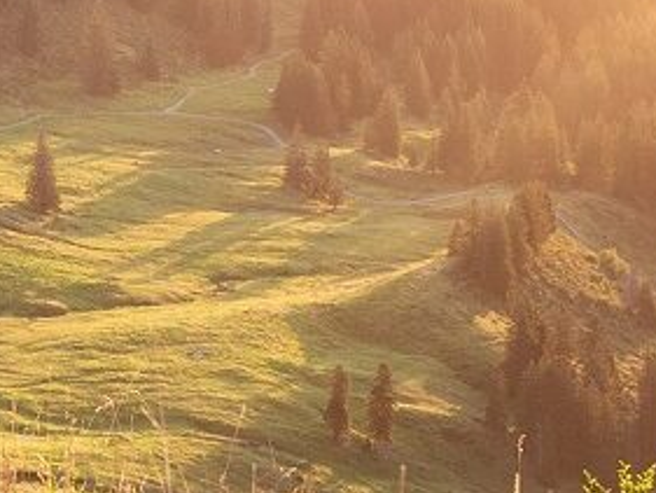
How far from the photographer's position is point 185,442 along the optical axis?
2940 inches

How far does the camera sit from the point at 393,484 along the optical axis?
7999cm

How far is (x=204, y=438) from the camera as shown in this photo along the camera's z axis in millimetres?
76819

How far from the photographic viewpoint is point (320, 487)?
7678 centimetres

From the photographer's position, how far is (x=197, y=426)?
258ft

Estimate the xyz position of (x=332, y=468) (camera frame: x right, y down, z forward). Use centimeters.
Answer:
(15, 945, 8067)

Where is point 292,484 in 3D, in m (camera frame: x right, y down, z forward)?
(-1.41, 9.30, 73.73)

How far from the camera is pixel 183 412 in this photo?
261ft

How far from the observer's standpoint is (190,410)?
79.9m

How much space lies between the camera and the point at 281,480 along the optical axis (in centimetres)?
7260

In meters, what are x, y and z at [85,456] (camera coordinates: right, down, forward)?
(-8.95, 7.78, 68.79)

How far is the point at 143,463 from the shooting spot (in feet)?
218
